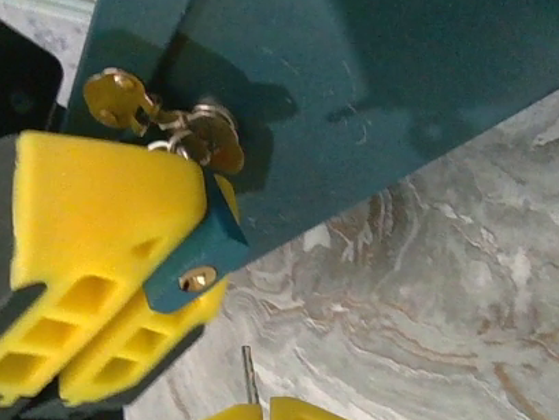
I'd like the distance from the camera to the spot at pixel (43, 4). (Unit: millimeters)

771

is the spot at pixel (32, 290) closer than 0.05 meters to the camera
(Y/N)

N

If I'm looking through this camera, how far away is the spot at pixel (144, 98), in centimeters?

11.6

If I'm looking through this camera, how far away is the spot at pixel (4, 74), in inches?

6.3

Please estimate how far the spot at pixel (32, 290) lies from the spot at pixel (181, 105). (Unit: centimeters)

5.2

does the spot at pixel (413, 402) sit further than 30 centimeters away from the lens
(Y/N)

N

